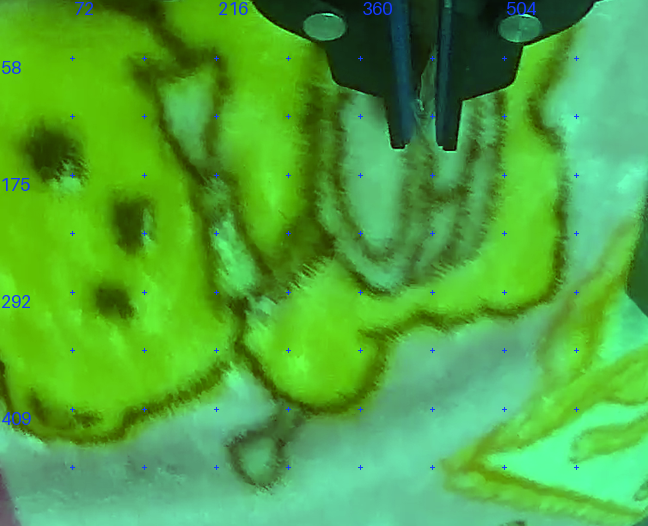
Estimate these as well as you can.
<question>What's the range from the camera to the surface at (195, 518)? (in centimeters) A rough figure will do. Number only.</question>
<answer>18</answer>
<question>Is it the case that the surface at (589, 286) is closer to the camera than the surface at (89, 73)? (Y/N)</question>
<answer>N</answer>
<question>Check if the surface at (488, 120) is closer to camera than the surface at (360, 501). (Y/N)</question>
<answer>Y</answer>
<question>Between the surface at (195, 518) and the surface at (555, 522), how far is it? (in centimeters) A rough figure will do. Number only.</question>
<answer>31</answer>
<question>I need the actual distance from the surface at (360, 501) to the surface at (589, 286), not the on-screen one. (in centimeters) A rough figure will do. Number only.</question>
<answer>14</answer>
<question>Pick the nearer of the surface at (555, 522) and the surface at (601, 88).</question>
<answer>surface at (601, 88)</answer>
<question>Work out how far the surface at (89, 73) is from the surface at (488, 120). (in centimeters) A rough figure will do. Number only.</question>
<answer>10</answer>
